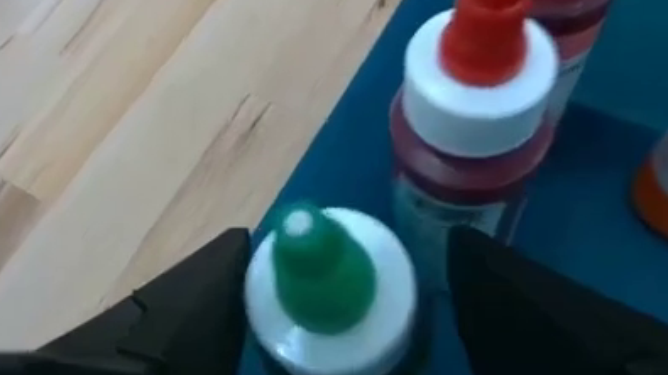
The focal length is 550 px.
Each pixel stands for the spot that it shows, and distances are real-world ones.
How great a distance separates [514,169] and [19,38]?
25.0 cm

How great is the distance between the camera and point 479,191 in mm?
114

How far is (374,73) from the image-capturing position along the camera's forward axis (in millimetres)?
145

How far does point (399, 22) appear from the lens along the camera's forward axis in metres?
0.150

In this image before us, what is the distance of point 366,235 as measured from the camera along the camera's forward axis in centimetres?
8.8

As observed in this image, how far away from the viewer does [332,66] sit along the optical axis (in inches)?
8.93

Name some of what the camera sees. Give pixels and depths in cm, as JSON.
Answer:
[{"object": "white cap", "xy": [340, 347], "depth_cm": 8.2}, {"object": "green-tipped bottle", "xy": [325, 293], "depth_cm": 7.7}, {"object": "red-tipped bottle", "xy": [482, 103], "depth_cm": 9.6}]

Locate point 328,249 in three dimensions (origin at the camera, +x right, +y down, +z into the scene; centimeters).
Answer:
(-0.1, 0.8, 7.2)

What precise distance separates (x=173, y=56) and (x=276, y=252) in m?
0.190

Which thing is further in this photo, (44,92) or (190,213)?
(44,92)

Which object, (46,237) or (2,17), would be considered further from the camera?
(2,17)

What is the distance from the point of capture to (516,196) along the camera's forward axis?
0.401 ft

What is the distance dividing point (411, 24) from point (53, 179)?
0.516 ft

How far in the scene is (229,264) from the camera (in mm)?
87

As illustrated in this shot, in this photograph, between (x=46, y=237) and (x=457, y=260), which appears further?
(x=46, y=237)

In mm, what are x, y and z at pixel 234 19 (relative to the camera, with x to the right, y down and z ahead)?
(-46, -77, 246)

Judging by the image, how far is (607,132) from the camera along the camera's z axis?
0.652ft

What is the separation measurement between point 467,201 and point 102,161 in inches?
6.29
